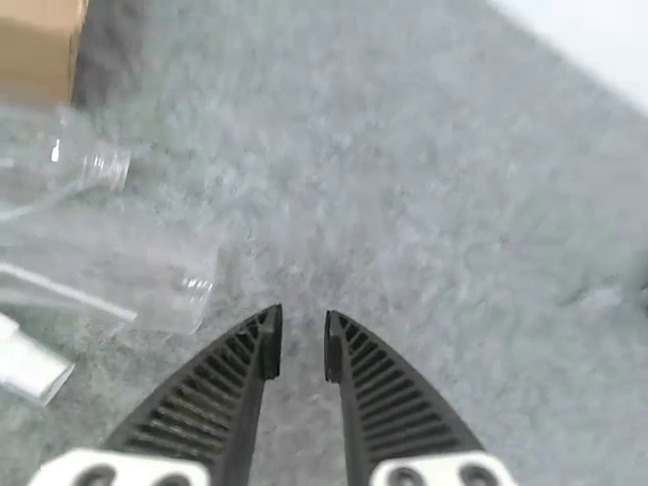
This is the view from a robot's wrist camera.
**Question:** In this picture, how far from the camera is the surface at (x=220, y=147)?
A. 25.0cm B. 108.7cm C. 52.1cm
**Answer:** A. 25.0cm

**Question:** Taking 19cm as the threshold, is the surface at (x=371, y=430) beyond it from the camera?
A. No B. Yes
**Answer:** A. No

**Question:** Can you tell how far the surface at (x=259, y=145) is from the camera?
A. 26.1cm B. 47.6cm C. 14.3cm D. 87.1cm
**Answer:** A. 26.1cm

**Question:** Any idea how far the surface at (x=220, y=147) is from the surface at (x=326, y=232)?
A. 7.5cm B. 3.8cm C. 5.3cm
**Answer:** A. 7.5cm

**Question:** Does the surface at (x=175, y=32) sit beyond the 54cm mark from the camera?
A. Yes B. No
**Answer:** B. No

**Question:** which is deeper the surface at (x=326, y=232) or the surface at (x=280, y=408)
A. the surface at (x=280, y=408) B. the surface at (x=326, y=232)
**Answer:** B. the surface at (x=326, y=232)

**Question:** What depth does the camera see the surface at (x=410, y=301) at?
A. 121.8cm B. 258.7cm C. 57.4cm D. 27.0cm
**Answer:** D. 27.0cm

